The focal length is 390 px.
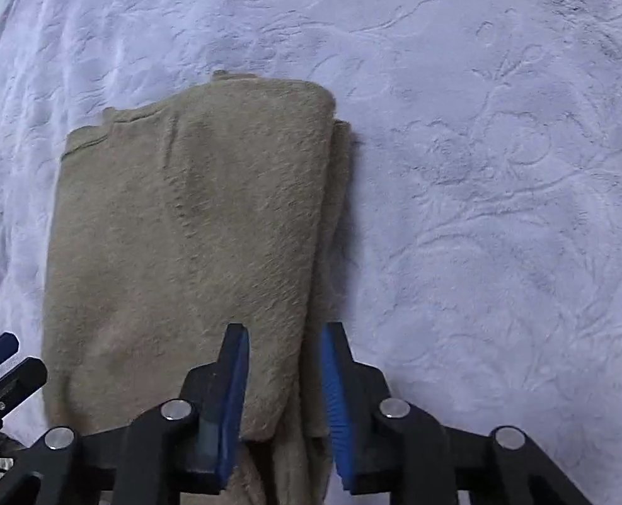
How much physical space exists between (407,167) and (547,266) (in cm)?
8.3

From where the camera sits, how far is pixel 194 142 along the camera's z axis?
0.197 m

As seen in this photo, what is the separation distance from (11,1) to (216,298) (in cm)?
106.8

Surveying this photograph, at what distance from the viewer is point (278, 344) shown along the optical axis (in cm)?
16.6

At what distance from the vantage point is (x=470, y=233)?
16.7 cm

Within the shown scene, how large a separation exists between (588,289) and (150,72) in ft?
1.127

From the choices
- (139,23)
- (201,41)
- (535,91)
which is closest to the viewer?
(535,91)

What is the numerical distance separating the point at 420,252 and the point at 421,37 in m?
0.122

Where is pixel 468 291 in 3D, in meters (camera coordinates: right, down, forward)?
(0.071, 0.018, 0.164)

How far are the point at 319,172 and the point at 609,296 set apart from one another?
144 mm

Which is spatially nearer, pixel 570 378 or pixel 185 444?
pixel 185 444

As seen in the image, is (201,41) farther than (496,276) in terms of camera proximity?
Yes

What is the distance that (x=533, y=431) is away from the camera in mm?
139

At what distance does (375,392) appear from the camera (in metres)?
0.089

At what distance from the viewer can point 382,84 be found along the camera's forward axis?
19.5cm

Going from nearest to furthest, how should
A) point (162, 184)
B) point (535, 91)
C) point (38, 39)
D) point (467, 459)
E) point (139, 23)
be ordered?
1. point (467, 459)
2. point (535, 91)
3. point (162, 184)
4. point (139, 23)
5. point (38, 39)

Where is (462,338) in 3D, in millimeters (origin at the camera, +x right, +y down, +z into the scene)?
(69, 39, 163)

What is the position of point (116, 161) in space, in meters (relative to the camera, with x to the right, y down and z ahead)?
(-0.135, -0.063, 0.242)

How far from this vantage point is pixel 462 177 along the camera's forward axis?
0.172 meters

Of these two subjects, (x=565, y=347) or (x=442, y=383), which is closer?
(x=565, y=347)

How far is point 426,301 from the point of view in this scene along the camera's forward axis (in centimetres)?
17.3

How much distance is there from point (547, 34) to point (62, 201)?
344 millimetres

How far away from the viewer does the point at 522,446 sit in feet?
0.216
